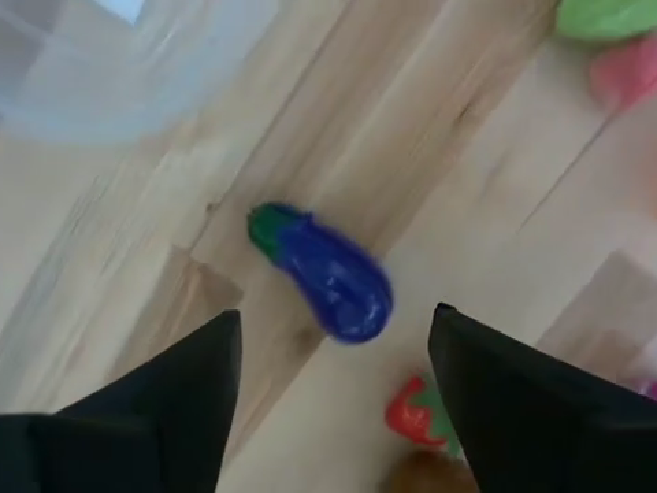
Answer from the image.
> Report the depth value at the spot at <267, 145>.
19.4 cm.
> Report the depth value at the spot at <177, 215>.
19.7 cm.
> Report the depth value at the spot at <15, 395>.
20.7 cm.
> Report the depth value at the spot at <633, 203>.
21.4 cm.
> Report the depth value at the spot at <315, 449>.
22.7 cm.
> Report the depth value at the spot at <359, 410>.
22.4 cm.
